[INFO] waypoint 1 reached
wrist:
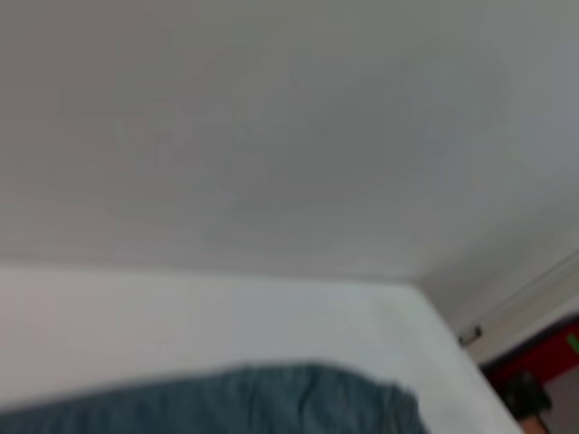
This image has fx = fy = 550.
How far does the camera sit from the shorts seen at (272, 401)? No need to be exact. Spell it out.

Four hundred sixty-seven millimetres

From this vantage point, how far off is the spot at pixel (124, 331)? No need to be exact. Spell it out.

Four hundred twenty-three millimetres

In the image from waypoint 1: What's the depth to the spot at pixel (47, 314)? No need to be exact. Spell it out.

Three hundred eighty-nine millimetres

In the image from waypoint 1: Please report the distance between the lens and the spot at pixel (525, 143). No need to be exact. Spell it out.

Five hundred ninety-one millimetres

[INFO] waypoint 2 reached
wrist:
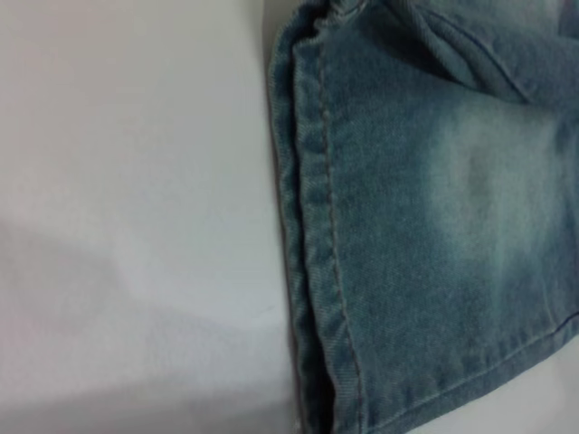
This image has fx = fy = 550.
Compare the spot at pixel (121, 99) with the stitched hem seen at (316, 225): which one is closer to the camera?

The spot at pixel (121, 99)

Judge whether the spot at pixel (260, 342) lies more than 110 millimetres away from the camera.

Yep

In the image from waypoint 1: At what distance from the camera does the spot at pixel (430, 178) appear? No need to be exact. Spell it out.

Five hundred sixty-seven millimetres

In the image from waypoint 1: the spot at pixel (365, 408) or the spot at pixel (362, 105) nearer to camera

The spot at pixel (362, 105)

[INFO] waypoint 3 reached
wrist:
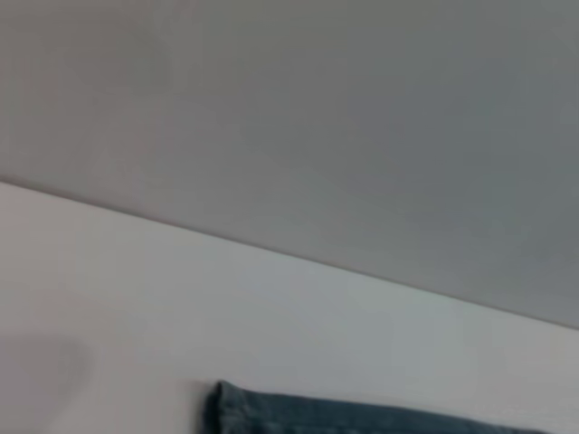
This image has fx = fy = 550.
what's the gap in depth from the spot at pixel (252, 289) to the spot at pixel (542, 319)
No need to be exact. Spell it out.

One hundred forty-five millimetres

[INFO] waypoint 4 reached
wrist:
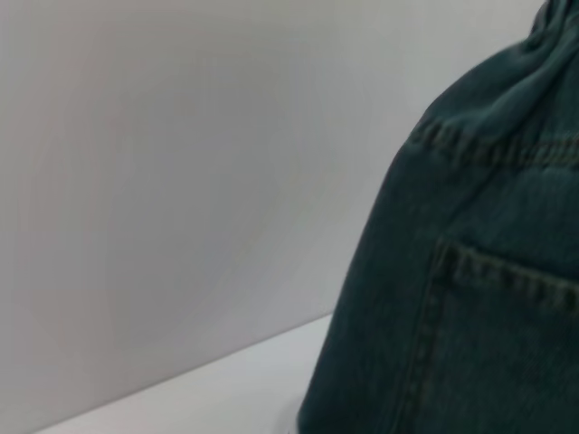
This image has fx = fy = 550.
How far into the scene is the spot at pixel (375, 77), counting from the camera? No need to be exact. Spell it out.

Four hundred eight millimetres

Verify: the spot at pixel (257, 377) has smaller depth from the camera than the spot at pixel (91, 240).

Nope

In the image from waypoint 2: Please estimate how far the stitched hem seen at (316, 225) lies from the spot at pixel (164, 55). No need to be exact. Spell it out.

Seventy-six millimetres

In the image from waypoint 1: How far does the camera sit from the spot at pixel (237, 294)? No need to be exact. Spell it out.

Five hundred forty-five millimetres

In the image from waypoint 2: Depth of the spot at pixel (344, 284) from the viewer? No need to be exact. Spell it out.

Two hundred three millimetres

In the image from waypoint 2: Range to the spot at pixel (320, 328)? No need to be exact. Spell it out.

One hundred ninety-four millimetres

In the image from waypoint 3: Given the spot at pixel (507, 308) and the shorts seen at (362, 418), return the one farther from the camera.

The spot at pixel (507, 308)

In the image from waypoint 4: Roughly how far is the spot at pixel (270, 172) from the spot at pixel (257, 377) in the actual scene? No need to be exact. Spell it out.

One hundred thirty-nine millimetres

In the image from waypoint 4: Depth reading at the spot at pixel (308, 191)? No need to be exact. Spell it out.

Three hundred ninety-eight millimetres

